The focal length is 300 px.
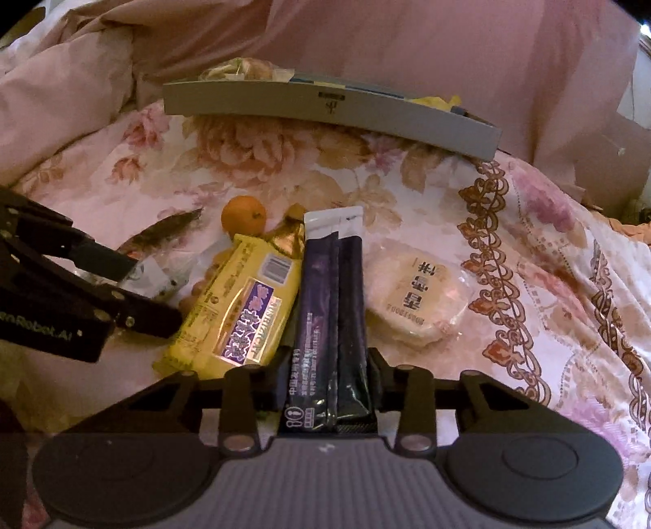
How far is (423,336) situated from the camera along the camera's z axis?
0.532ft

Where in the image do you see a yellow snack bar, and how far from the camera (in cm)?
(239, 309), 15.1 cm

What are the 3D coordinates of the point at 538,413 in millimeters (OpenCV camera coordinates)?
(53, 33, 58)

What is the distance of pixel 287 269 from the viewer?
180mm

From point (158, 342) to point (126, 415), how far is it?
100 millimetres

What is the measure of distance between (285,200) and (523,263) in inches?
9.29

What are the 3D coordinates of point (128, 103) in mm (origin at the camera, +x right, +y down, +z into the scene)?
(-345, -311, 366)

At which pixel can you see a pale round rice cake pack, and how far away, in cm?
[419, 292], 18.0 cm

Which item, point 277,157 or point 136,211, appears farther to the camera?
point 277,157

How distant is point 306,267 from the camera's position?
0.17 metres

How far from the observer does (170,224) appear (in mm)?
217

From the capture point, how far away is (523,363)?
0.16m

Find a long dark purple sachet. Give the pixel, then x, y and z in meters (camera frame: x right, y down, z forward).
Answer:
(331,309), at (0.002, 0.012, 0.143)

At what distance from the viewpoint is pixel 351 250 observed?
180 mm

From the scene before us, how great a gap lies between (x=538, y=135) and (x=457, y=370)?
0.59 m

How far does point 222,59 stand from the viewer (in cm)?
37.9

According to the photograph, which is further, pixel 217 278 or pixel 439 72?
pixel 439 72

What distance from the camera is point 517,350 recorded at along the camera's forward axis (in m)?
0.17

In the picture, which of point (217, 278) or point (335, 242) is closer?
point (217, 278)

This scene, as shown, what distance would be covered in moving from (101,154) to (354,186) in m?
0.36
